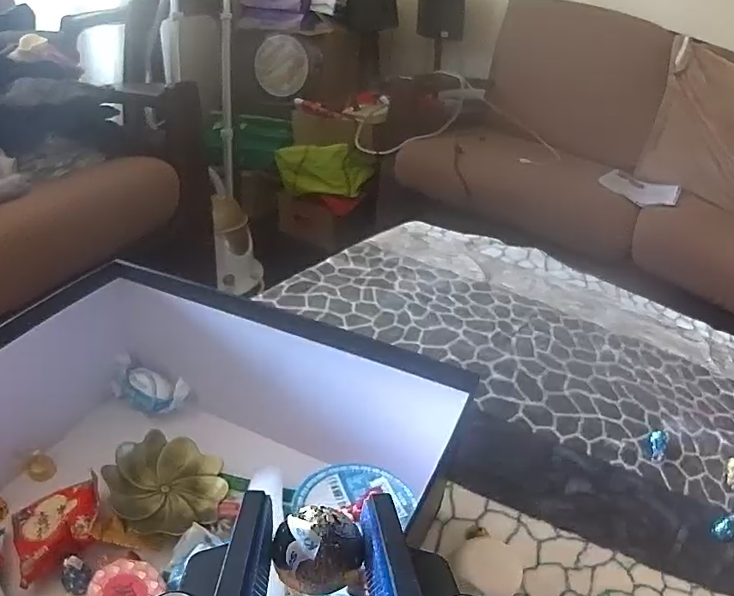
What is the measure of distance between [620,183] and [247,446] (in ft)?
4.054

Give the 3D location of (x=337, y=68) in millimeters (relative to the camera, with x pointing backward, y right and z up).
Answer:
(-1838, -91, 861)

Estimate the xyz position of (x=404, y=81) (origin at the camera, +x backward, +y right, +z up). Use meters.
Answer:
(-1.291, 0.106, 0.565)

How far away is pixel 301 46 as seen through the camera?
67.24 inches

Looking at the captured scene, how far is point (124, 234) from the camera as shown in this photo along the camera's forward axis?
2.913 ft

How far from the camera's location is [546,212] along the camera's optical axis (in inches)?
45.58

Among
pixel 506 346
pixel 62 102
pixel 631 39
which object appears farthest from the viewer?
pixel 631 39

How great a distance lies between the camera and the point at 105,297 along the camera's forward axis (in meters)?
0.368

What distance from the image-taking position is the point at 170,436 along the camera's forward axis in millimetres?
372

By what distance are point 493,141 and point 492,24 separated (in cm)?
68.9

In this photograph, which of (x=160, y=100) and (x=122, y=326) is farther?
(x=160, y=100)

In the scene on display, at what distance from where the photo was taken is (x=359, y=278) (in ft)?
2.077

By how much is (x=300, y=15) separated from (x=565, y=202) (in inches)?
48.13

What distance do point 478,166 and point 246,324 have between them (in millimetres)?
1012

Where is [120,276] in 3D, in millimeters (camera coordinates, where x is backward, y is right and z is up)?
(-373, -187, 20)

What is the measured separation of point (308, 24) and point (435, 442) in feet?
6.060

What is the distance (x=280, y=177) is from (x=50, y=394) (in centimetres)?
137.6

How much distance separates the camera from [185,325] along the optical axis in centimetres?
36.7

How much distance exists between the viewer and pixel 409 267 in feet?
2.212

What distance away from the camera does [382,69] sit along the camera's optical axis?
1.966 m

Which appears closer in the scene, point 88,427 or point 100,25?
point 88,427

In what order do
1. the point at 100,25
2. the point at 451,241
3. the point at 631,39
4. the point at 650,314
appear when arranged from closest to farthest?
1. the point at 650,314
2. the point at 451,241
3. the point at 100,25
4. the point at 631,39

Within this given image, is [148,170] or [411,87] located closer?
[148,170]
